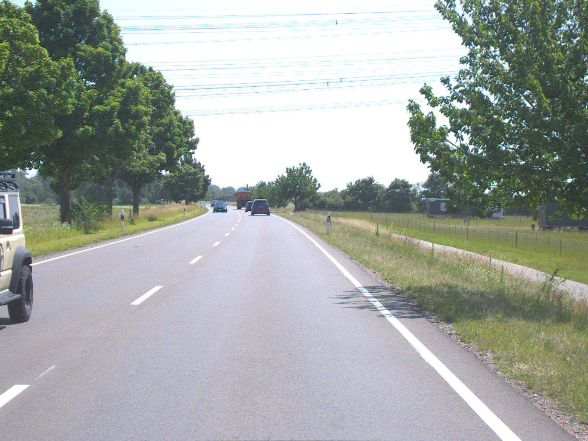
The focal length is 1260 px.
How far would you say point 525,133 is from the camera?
20.4 meters

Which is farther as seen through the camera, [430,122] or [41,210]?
[430,122]

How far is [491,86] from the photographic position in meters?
21.6

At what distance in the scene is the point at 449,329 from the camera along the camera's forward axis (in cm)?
1499

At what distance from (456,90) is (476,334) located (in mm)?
7804

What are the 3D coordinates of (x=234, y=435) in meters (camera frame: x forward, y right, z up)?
(8.16, -0.38, -1.38)

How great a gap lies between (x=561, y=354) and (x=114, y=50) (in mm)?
46394

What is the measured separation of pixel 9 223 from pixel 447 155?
8.42 m

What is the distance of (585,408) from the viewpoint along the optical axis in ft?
31.1

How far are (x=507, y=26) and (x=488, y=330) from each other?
5.68m

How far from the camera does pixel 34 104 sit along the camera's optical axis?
41978mm

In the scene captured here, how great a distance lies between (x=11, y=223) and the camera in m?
15.4

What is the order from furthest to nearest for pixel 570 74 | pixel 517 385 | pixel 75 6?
pixel 75 6, pixel 570 74, pixel 517 385

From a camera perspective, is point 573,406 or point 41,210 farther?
point 41,210

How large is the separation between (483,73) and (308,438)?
14.4 m

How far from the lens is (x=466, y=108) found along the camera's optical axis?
21.7m

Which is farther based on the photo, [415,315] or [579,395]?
[415,315]

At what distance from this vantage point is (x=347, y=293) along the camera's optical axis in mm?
20275

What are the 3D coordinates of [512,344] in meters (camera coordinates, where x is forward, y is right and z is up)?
(13.59, 2.35, -1.33)

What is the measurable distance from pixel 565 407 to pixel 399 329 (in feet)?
17.3

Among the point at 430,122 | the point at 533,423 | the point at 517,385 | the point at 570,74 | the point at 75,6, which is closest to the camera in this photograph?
the point at 533,423

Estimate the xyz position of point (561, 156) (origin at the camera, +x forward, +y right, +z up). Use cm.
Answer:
(2285, 485, 115)

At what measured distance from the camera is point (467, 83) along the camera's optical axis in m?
21.4
